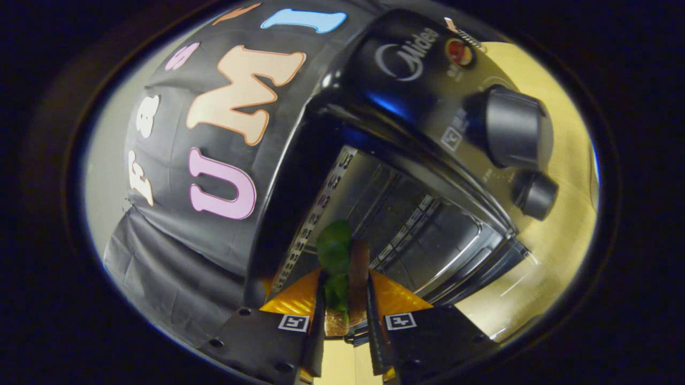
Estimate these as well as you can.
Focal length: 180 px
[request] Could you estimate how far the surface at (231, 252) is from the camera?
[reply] 64.8 cm
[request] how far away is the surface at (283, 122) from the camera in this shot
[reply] 44.9 cm
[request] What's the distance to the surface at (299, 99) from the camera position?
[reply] 41.8 cm
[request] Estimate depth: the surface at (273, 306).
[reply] 7.7 cm
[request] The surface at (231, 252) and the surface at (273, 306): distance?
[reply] 77.5 cm
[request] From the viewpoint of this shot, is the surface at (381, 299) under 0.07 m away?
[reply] no
